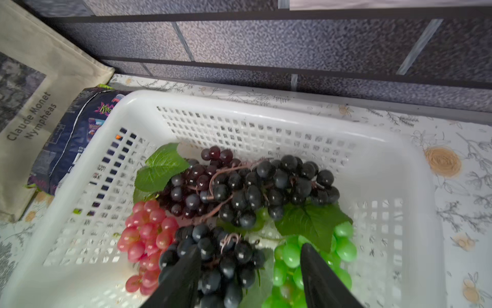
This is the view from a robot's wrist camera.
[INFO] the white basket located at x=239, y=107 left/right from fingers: left by 0.011 m
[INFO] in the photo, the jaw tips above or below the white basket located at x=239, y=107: below
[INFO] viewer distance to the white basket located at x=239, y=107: 0.194 m
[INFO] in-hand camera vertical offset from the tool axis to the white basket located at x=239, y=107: up by 0.046 m
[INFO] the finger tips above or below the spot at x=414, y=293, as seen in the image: above
